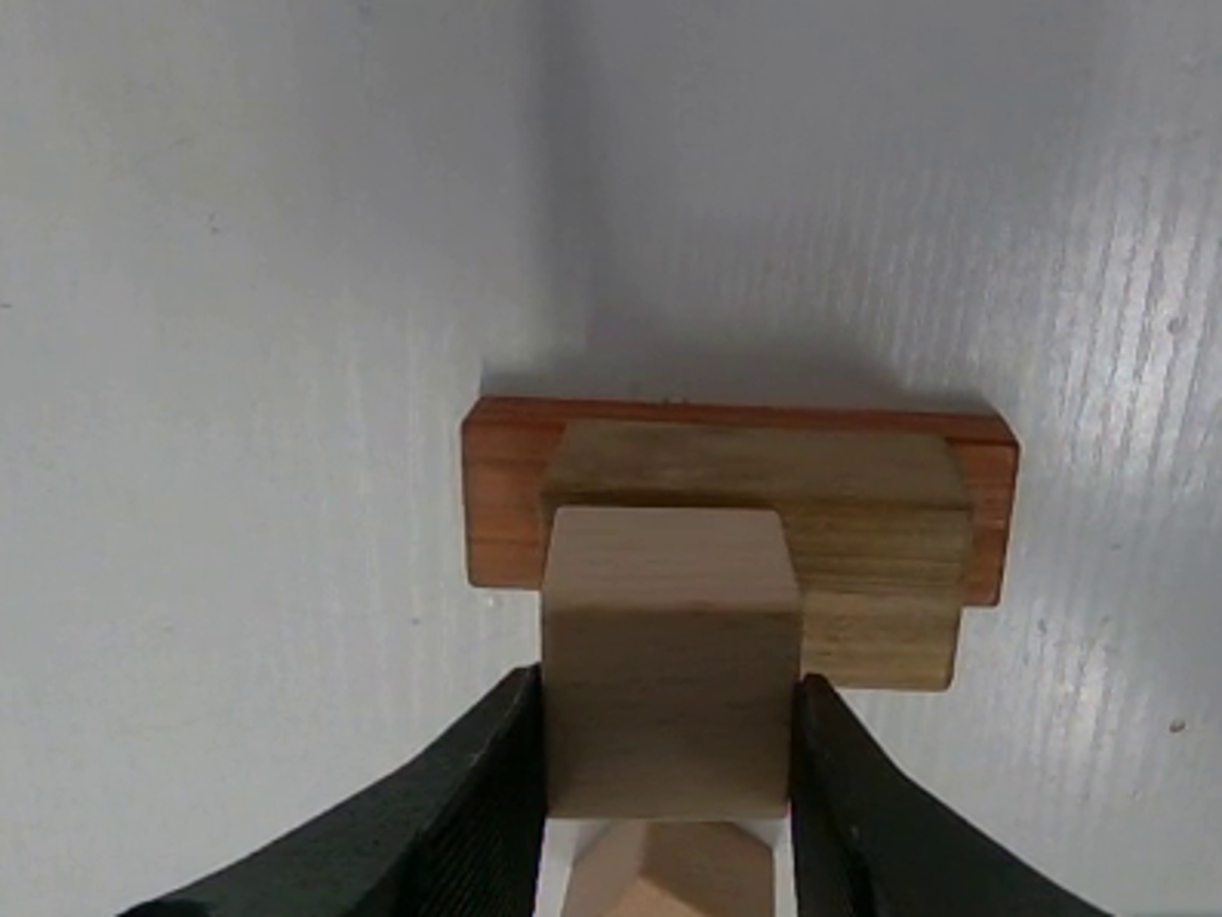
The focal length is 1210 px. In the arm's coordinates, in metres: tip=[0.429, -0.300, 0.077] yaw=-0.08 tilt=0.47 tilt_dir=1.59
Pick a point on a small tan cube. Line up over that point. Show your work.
Small tan cube: pixel (669, 906)
Going straight down, the gripper lands at: (668, 695)
Gap right in the picture ≈ -0.004 m
Gap up in the picture ≈ -0.066 m
Picture right, in the arm's axes = (cos(yaw), sin(yaw)) = (cos(-0.08), sin(-0.08)) = (0.997, -0.080)
Picture up, in the arm's axes = (-sin(yaw), cos(yaw)) = (0.080, 0.997)
Move = gap right · picture right + gap up · picture up = -0.004 · (0.997, -0.080) + (-0.066) · (0.080, 0.997) = (-0.009, -0.065) m
Goal = tip + move = (0.429, -0.300) + (-0.009, -0.065) = (0.420, -0.365) m
Distance to move = √((-0.009)² + (-0.065)²) = 0.066 m
Lined up before moving (within 0.02 m)? 0.066 ≥ 0.02, so no
